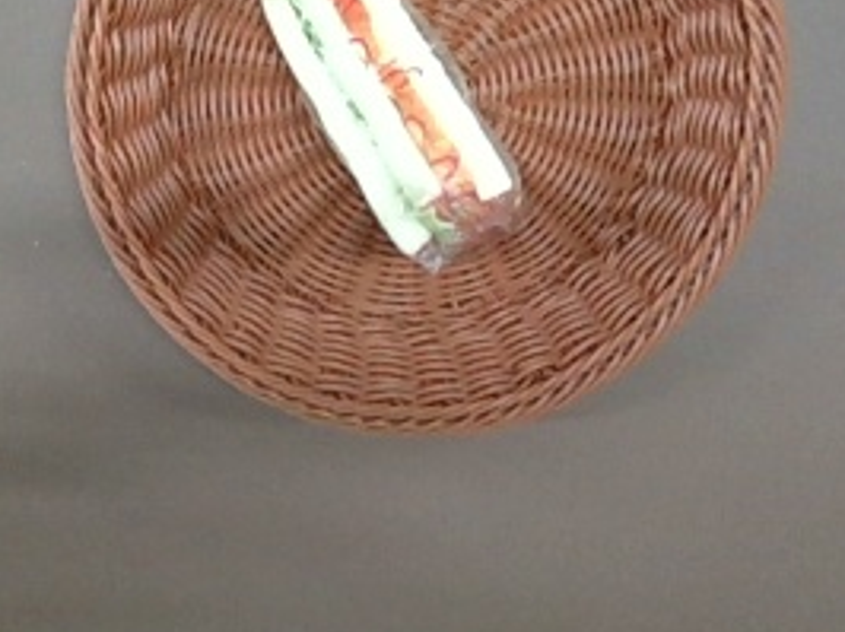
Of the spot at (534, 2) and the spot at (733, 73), the spot at (534, 2) is lower.
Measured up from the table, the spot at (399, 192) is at 5 in.
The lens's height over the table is 22 in.
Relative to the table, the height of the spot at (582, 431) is 0 in.
